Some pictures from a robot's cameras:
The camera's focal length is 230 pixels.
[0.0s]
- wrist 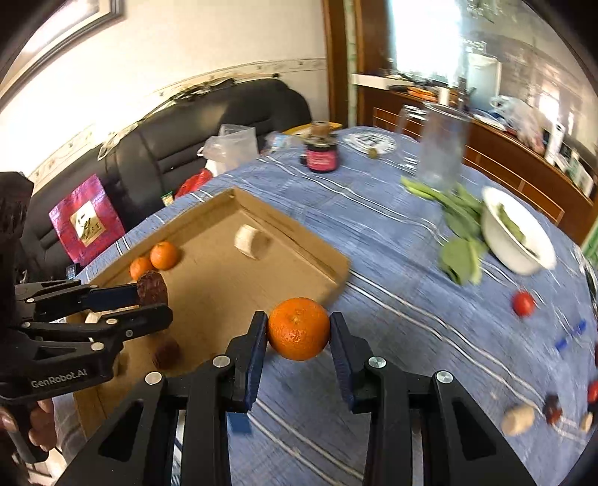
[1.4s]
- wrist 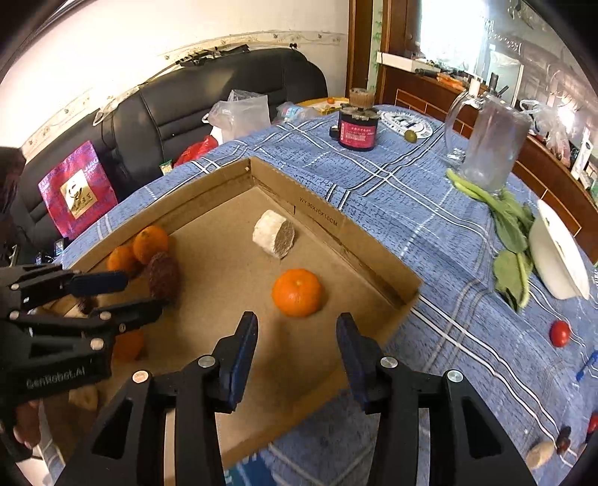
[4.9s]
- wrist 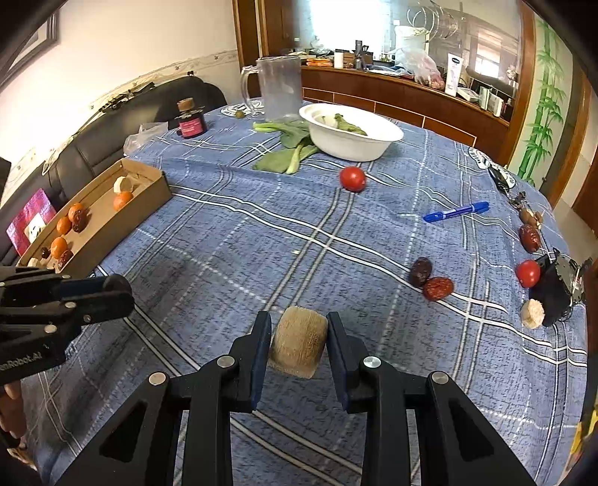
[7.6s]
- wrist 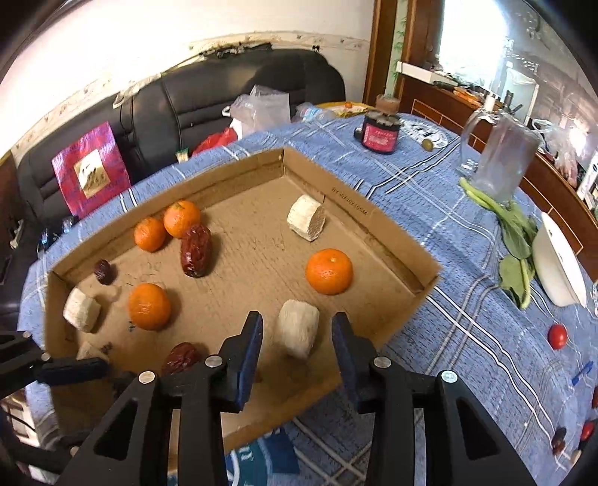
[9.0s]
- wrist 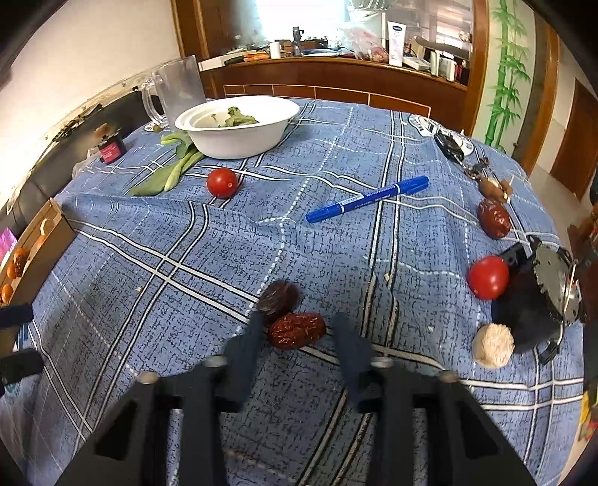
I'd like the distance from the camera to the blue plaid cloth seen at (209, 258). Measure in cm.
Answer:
16.2cm
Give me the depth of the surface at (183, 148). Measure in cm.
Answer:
27.3cm
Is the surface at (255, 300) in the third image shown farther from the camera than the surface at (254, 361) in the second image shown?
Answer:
yes
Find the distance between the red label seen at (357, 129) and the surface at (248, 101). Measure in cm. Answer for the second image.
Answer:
52.2cm
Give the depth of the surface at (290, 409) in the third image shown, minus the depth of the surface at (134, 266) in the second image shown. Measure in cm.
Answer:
-5.2cm
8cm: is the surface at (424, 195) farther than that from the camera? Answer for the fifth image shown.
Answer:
yes
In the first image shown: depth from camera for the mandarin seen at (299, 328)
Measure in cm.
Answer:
10.1cm
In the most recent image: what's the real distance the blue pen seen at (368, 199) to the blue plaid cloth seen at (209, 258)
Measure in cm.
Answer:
13.7cm
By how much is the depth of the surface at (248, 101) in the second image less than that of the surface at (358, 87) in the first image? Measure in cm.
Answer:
32.7cm
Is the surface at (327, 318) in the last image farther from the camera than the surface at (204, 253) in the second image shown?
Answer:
no
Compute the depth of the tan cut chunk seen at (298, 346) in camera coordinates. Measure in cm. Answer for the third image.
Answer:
10.0cm
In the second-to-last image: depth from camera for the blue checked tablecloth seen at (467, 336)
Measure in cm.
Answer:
14.6cm
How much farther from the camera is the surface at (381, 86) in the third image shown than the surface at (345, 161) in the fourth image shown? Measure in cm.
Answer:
34.4cm
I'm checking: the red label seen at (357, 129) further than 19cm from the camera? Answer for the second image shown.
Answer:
yes
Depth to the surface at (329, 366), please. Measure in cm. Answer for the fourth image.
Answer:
13.8cm
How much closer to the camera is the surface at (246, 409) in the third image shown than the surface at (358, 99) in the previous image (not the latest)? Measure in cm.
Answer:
110.1cm
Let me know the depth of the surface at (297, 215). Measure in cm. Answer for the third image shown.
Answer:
22.8cm
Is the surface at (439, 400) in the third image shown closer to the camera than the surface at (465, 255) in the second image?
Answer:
yes
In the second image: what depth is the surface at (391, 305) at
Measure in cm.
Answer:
15.9cm
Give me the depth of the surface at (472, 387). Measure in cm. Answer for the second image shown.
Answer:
5.3cm
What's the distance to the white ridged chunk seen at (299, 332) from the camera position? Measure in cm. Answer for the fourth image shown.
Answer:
12.6cm
